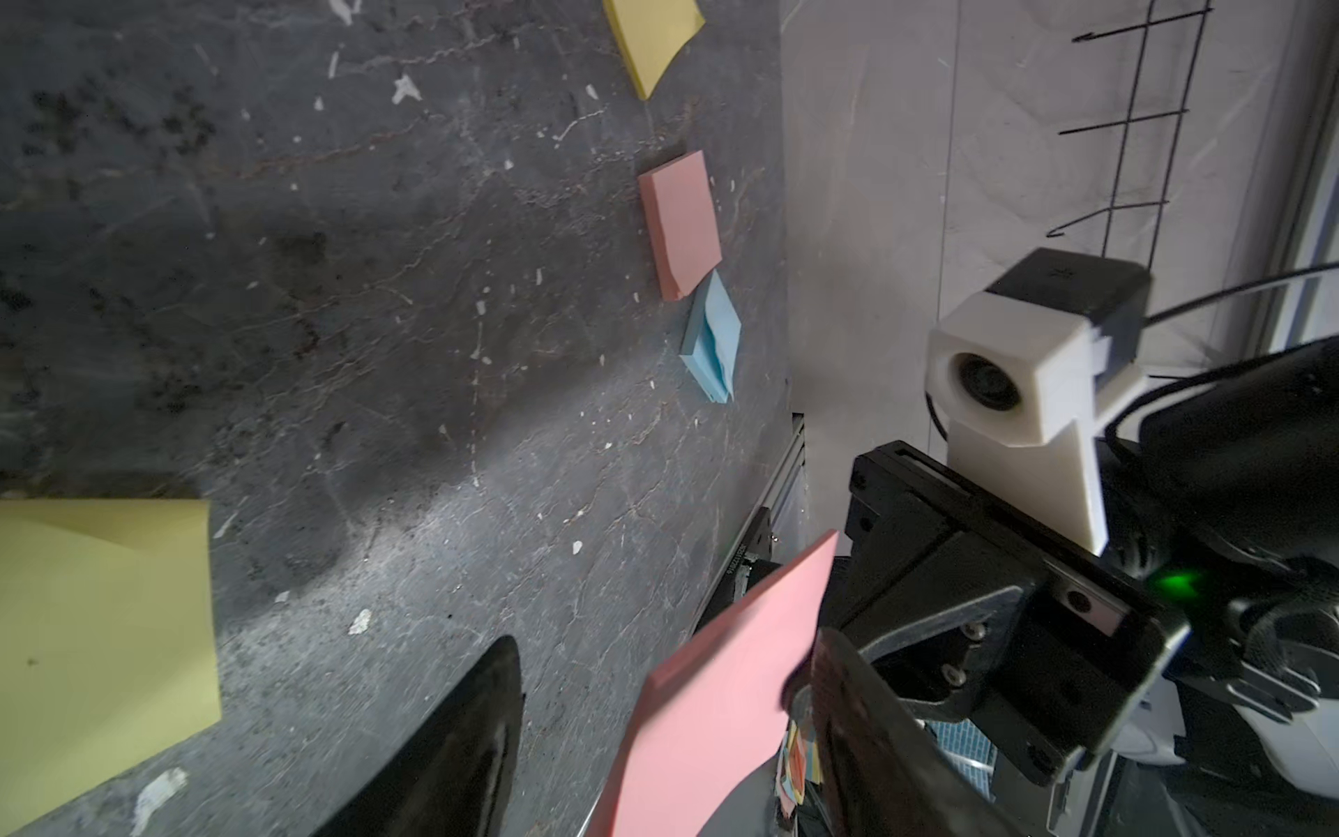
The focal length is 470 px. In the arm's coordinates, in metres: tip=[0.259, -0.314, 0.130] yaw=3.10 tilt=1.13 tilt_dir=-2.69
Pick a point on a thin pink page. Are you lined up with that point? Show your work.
Thin pink page: at (676, 792)
Where the gripper would land if it went straight down: (352, 565)
Gap right in the picture ≈ 0.008 m
Gap up in the picture ≈ -0.032 m
Picture right, in the arm's axes = (cos(yaw), sin(yaw)) = (cos(3.10), sin(3.10)) = (-0.999, 0.042)
Picture up, in the arm's axes = (-sin(yaw), cos(yaw)) = (-0.042, -0.999)
Move = gap right · picture right + gap up · picture up = 0.008 · (-0.999, 0.042) + (-0.032) · (-0.042, -0.999) = (-0.007, 0.032) m
New position = tip + move = (0.259, -0.314) + (-0.007, 0.032) = (0.252, -0.282) m
Distance to move = √((-0.007)² + 0.032²) = 0.033 m
Lined up (within 0.02 m)? 0.033 ≥ 0.02, so no
